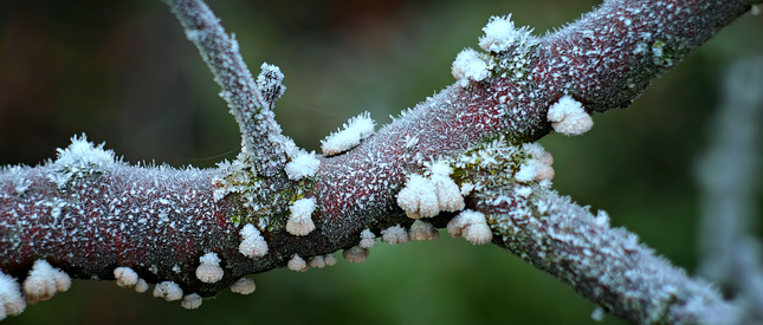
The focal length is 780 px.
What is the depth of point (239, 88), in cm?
18.2
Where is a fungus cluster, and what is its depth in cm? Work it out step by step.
Pixel: (431, 193)
Edge pixels: (399, 205), (457, 184)
Size in the image = √((457 − 399)² + (205 − 184)²) = 62 px
Real size ≈ 1.5 cm
Distance = focal length × real size / size in the image = 780 × 1.5 / 62 = 18.9 cm
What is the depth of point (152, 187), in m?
0.198
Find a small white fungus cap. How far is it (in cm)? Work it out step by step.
Pixel: (504, 36)
Edge pixels: (480, 37), (536, 40)
Size in the image = √((536 − 480)² + (40 − 37)²) = 56 px
Real size ≈ 1.4 cm
Distance = focal length × real size / size in the image = 780 × 1.4 / 56 = 19.5 cm
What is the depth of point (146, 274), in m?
0.203
